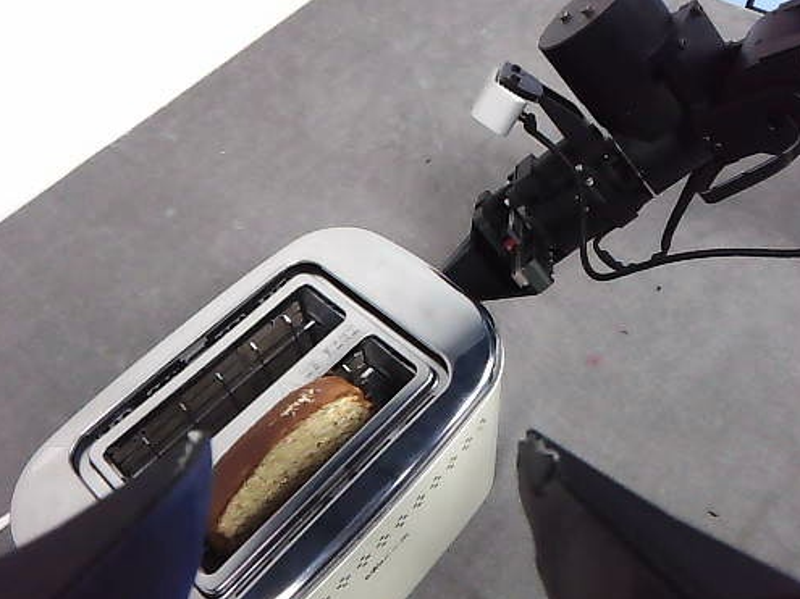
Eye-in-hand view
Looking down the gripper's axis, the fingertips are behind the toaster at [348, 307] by 10.3 inches.
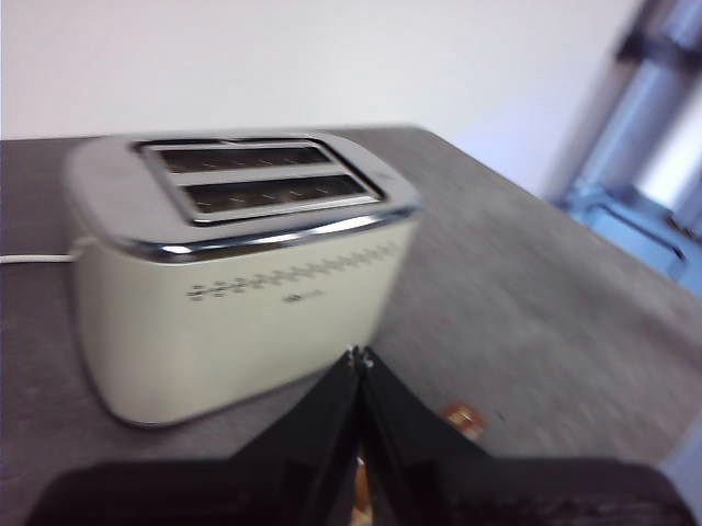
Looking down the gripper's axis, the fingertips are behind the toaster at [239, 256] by 6.6 inches.
